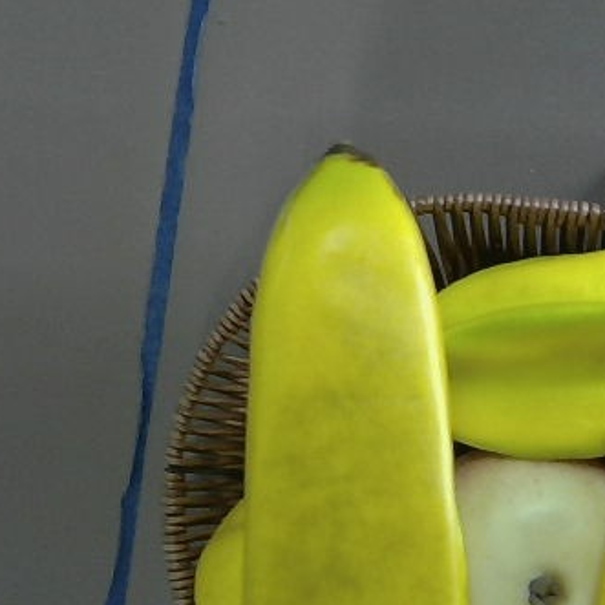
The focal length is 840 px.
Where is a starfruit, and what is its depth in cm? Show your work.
Location: (560, 353)
Edge pixels: (567, 256), (588, 458)
Apparent span = √((588 − 567)² + (458 − 256)²) = 203 px
Real span ≈ 6.6 cm
Distance from the camera = focal length × real span ÷ apparent span = 840 × 6.6 ÷ 203 = 27.3 cm
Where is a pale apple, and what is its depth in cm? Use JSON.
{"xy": [532, 571], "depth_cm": 25.4}
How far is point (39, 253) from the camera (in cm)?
40.4
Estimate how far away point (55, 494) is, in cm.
39.2
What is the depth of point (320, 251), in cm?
14.8
